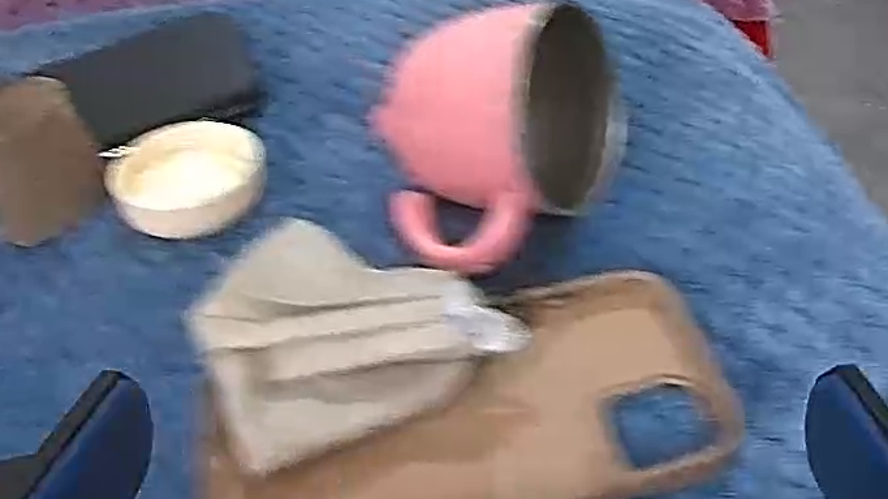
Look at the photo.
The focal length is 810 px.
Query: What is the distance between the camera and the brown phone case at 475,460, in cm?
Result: Looks like 20.9 cm.
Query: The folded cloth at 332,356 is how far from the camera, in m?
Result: Estimated at 0.214 m.
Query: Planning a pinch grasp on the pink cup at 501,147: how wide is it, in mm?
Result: That'd be about 92 mm.
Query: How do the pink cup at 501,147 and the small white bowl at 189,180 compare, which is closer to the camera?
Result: The pink cup is in front.
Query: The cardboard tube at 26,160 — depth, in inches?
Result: It's roughly 10.9 in from the lens.
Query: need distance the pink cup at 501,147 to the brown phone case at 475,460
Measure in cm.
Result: Around 10.1 cm, point to point.
